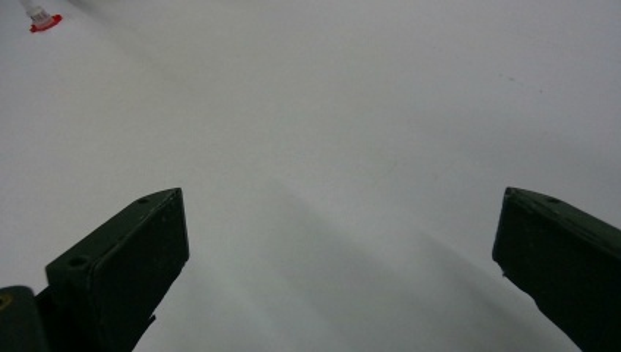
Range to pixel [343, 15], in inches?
8.8 inches
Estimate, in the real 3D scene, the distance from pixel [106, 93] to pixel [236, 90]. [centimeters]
9.8 centimeters
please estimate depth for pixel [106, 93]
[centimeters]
21.8 centimeters
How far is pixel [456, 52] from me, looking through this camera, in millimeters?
182 millimeters
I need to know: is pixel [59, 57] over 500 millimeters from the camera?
No
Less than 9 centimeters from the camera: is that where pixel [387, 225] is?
No
